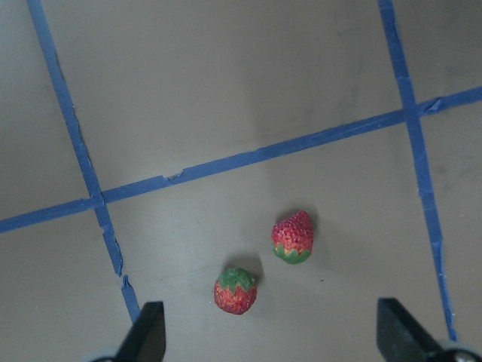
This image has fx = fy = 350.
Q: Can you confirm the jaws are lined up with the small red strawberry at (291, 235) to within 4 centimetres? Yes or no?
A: yes
